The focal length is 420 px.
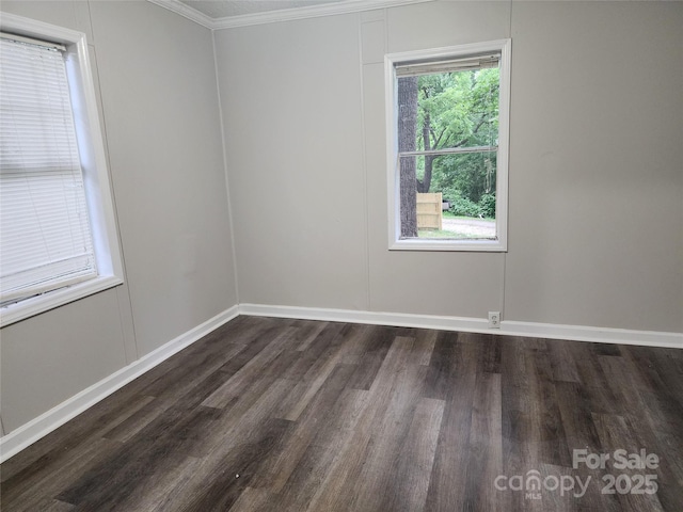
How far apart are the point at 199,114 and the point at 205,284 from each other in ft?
4.83

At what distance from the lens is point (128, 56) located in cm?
287

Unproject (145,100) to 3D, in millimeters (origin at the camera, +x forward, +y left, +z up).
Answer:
(3021, 1421, 1127)

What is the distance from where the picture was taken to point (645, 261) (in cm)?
306

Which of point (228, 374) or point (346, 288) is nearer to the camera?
point (228, 374)

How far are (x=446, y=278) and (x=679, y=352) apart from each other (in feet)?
5.60

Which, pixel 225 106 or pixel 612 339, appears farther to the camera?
pixel 225 106

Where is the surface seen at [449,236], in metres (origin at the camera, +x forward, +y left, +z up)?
(3.56, -0.93, 0.17)

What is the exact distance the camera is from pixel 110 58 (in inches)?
108

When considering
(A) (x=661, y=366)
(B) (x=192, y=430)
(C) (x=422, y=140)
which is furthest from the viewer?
(C) (x=422, y=140)

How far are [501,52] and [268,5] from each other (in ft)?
6.15

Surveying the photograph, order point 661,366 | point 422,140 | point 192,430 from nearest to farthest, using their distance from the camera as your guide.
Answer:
point 192,430
point 661,366
point 422,140

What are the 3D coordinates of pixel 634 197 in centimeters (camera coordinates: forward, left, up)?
(301, -212, 42)

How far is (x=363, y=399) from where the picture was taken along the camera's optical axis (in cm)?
260

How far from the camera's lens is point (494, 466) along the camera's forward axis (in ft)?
6.48

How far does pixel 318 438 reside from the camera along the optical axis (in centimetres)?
224

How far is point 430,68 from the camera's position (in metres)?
3.33

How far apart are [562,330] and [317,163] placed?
2.46 meters

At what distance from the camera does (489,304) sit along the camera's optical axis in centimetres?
346

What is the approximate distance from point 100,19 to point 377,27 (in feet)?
6.45

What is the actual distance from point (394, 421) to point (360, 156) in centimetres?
217

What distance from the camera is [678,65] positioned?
9.16ft

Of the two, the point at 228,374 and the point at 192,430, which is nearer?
the point at 192,430
